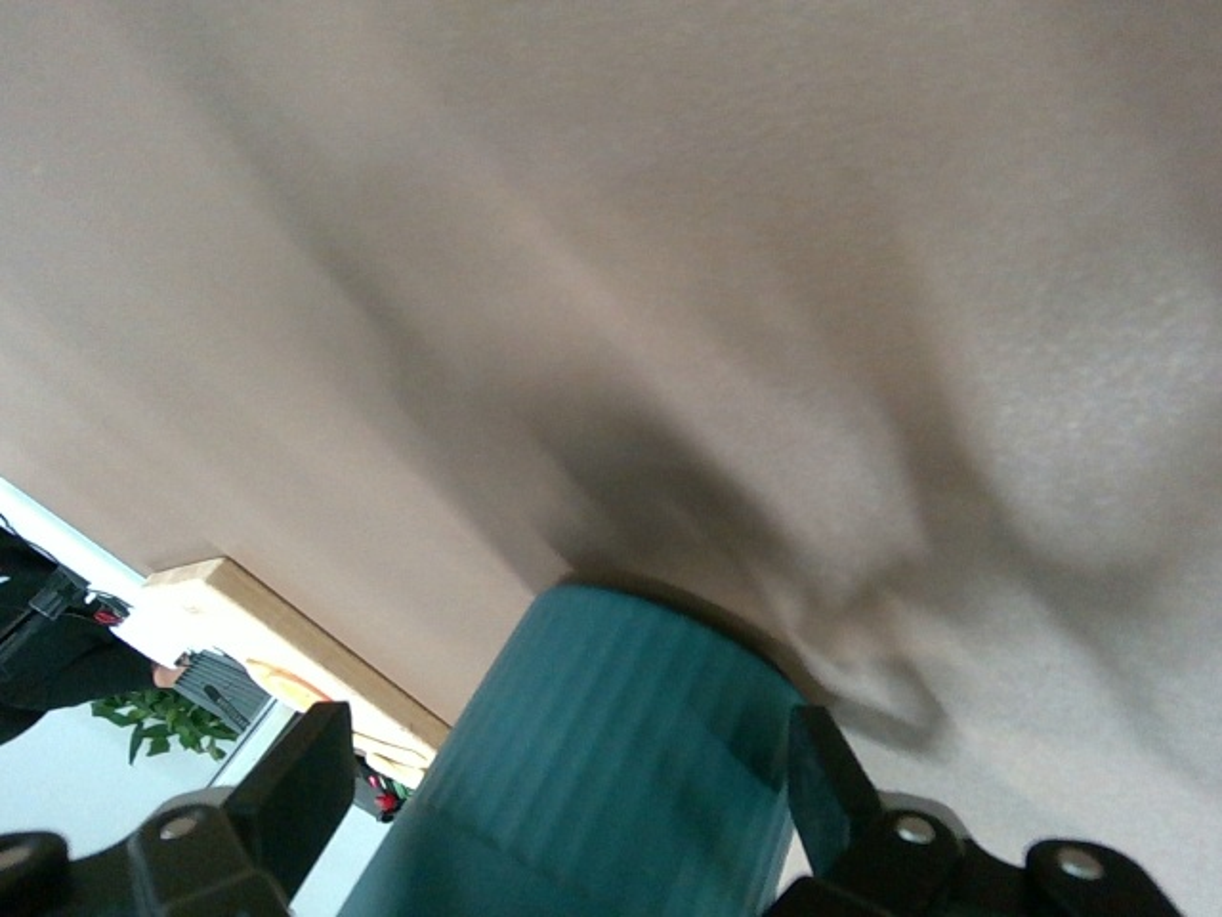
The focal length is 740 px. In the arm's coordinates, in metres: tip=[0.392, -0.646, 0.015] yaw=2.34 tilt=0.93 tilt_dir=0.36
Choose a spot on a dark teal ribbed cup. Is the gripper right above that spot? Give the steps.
Dark teal ribbed cup: at (604, 778)
Spot straight below the gripper: (637, 624)
Gap right in the image: about 0.014 m, after correcting for the viewing angle (in raw pixels, the point is left of the landing spot)
Gap up in the image: about 0.027 m, after correcting for the viewing angle (in raw pixels, the point is below the landing spot)
Image right, in the arm's axes = (cos(yaw), sin(yaw)) = (cos(2.34), sin(2.34)) = (-0.696, 0.718)
Image up, in the arm's axes = (-sin(yaw), cos(yaw)) = (-0.718, -0.696)
Move = gap right * image right + gap up * image up = 0.014 * (-0.696, 0.718) + 0.027 * (-0.718, -0.696) = (-0.029, -0.009) m
Target = tip + move = (0.392, -0.646) + (-0.029, -0.009) = (0.363, -0.655) m
Length of the move = sqrt((-0.029)^2 + (-0.009)^2) = 0.030 m
Lined up (within 0.02 m)? 0.030 >= 0.02, so no
